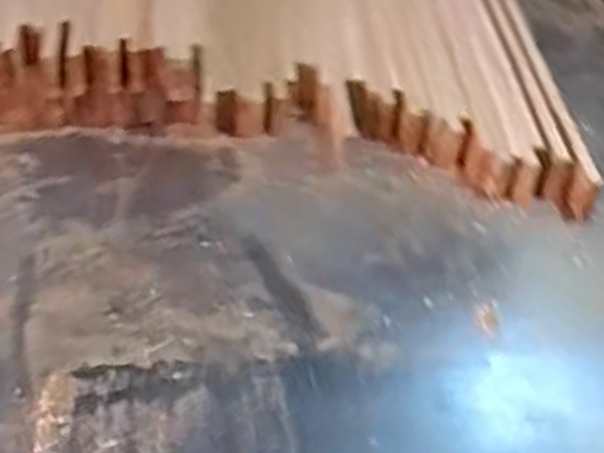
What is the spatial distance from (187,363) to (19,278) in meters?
0.20

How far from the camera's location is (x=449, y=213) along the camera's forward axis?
104.3 centimetres

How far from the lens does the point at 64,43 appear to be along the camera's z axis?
3.426 ft

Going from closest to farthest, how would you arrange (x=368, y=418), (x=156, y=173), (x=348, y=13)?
1. (x=368, y=418)
2. (x=156, y=173)
3. (x=348, y=13)

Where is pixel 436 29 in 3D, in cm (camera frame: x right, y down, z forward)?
(18.7, -27.5, 126.6)

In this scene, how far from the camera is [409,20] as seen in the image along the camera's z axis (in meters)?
1.29

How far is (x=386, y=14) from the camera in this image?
130.7 centimetres

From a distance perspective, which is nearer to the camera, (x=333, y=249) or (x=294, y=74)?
(x=333, y=249)

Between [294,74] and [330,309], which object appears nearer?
[330,309]

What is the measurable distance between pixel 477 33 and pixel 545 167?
274 mm

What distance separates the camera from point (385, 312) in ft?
3.04

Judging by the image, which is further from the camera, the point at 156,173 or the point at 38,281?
the point at 156,173

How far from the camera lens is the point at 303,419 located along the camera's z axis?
0.82 m

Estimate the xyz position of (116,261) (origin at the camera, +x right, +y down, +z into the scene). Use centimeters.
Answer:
(-19.5, 3.7, 94.5)

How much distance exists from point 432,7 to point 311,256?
500 mm

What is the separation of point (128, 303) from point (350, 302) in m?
0.23

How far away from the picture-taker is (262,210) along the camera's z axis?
102.4cm

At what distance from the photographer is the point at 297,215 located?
102.4 centimetres

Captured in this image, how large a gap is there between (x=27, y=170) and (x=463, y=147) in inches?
20.41

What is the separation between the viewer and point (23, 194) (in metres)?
1.01

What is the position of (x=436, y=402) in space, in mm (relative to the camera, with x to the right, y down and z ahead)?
(125, 165, 859)

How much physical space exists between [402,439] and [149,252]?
0.33 meters

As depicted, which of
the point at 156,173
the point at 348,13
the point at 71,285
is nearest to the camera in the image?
the point at 71,285
